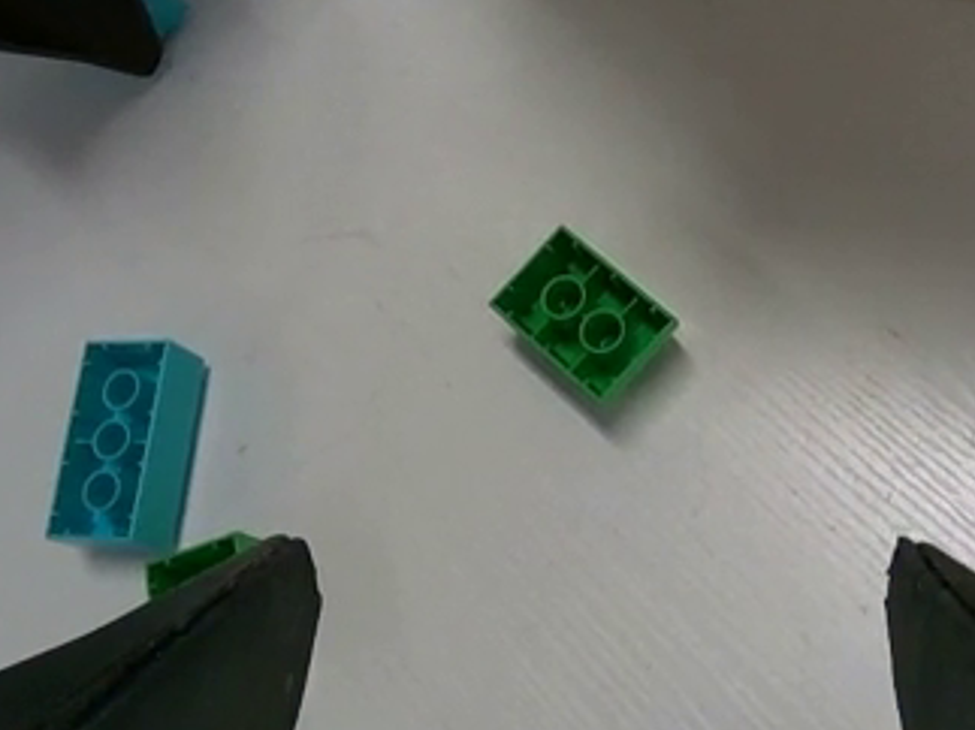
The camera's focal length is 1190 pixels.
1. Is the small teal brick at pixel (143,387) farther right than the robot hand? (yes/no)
no
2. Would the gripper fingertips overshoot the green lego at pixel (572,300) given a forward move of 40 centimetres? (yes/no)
yes
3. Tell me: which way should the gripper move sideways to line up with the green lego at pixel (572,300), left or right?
left
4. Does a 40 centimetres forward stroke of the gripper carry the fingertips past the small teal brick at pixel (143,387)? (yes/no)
yes
